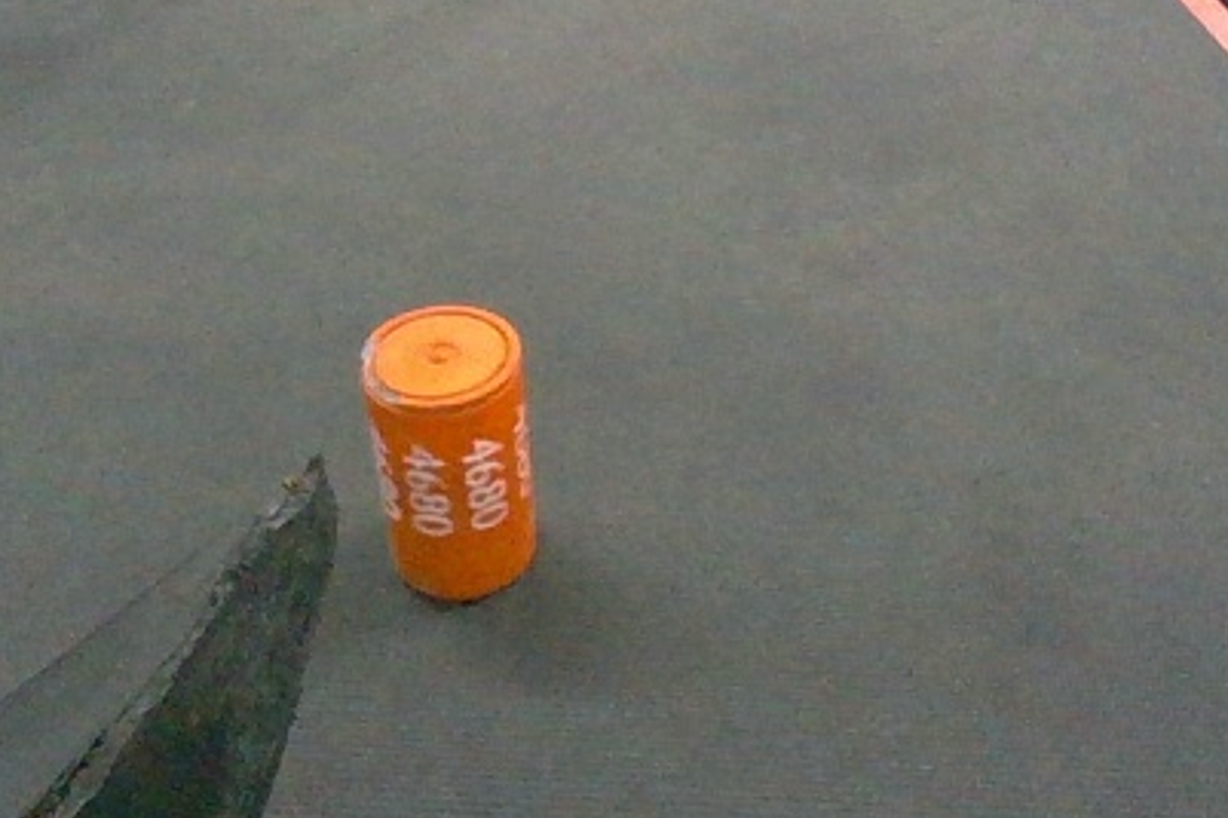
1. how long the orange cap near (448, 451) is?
9cm
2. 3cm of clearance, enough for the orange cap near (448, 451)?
no
